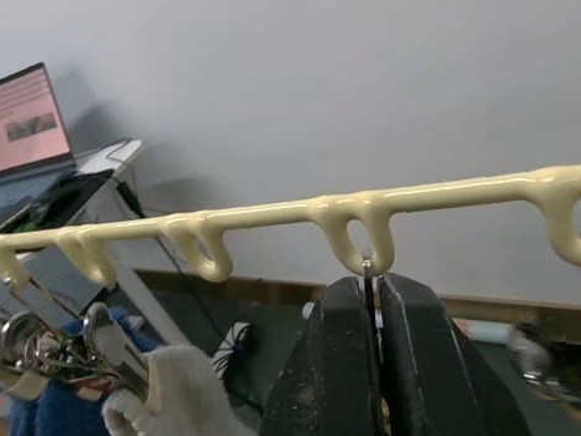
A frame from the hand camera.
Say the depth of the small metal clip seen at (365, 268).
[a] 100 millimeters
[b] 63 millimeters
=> a
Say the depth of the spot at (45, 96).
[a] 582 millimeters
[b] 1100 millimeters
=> b
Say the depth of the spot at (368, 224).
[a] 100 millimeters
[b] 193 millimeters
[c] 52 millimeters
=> a
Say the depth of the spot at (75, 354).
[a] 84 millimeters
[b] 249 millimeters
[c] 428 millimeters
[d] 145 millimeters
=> d
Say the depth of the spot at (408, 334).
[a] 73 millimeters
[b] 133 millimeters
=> a
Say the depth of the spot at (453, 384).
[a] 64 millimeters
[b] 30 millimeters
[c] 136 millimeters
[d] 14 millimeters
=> a
